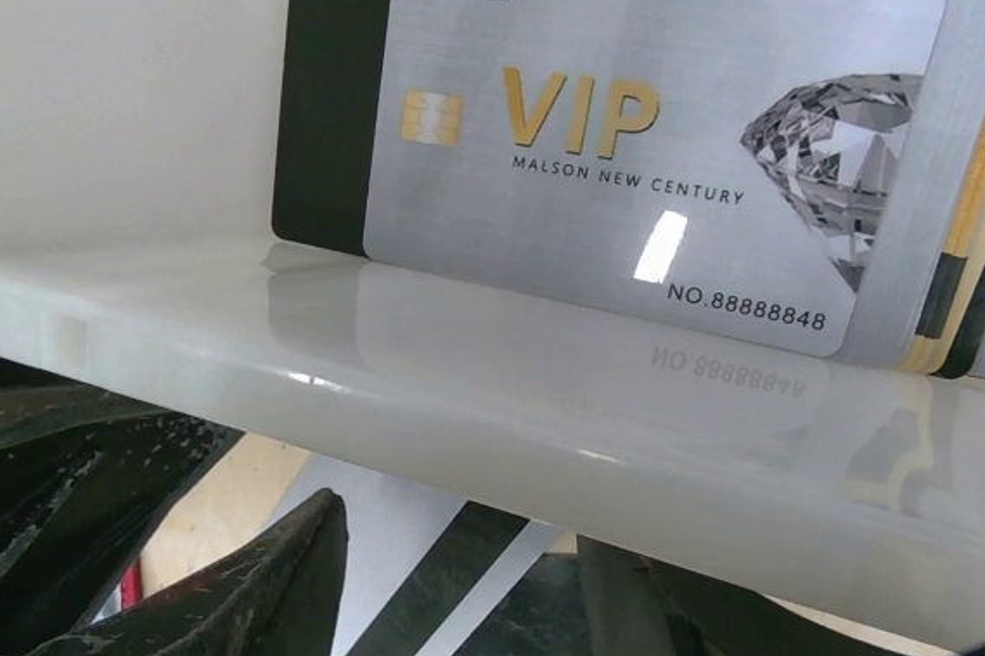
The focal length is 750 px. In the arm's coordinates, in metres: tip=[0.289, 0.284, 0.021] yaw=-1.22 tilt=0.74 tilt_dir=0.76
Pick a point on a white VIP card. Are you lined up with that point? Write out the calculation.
White VIP card: at (639, 142)
Where the gripper would land, going straight down: (482, 487)
Gap right in the picture ≈ 0.030 m
Gap up in the picture ≈ 0.068 m
Picture right, in the arm's axes = (cos(yaw), sin(yaw)) = (cos(-1.22), sin(-1.22)) = (0.344, -0.939)
Picture up, in the arm's axes = (-sin(yaw), cos(yaw)) = (0.939, 0.344)
Move = gap right × picture right + gap up × picture up = 0.030 × (0.344, -0.939) + 0.068 × (0.939, 0.344) = (0.074, -0.005) m
New position = tip + move = (0.289, 0.284) + (0.074, -0.005) = (0.363, 0.279) m
Length of the move = √(0.074² + (-0.005)²) = 0.074 m
Lined up (within 0.02 m)? 0.074 ≥ 0.02, so no
